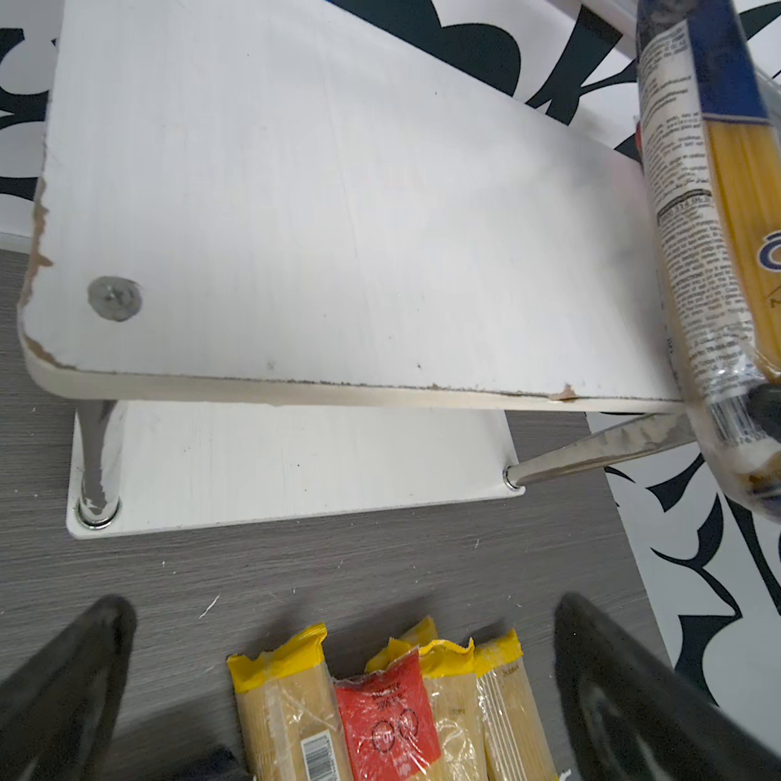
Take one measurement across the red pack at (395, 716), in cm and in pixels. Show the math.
Real size ≈ 8.1 cm
Endpoints: (343, 729), (430, 709)
Size in the image = sqrt((430 - 343)^2 + (729 - 709)^2) = 89 px
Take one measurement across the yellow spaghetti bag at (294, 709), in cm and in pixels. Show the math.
Real size ≈ 8.1 cm
Endpoints: (239, 719), (336, 702)
Size in the image = sqrt((336 - 239)^2 + (719 - 702)^2) = 98 px
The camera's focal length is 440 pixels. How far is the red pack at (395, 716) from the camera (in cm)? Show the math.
Distance from the camera = focal length * real size / size in the image = 440 * 8.1 / 89 = 40.0 cm
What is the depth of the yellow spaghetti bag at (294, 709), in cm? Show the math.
Distance from the camera = focal length * real size / size in the image = 440 * 8.1 / 98 = 36.4 cm
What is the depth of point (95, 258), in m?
0.110
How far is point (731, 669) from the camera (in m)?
0.642
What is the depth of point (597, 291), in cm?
22.7
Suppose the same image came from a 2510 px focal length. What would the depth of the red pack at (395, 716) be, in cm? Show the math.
Distance from the camera = focal length * real size / size in the image = 2510 * 8.1 / 89 = 228.4 cm
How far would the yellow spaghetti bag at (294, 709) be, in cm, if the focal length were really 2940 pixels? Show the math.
Distance from the camera = focal length * real size / size in the image = 2940 * 8.1 / 98 = 243.0 cm
